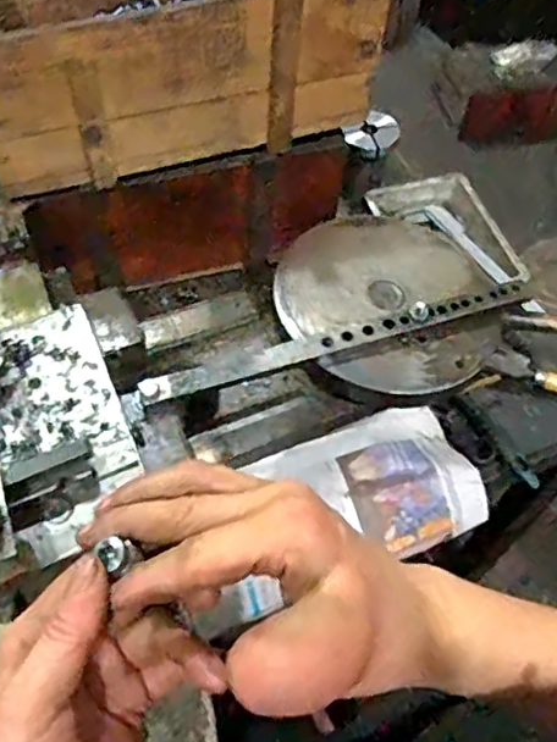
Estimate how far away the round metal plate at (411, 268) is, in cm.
58.9
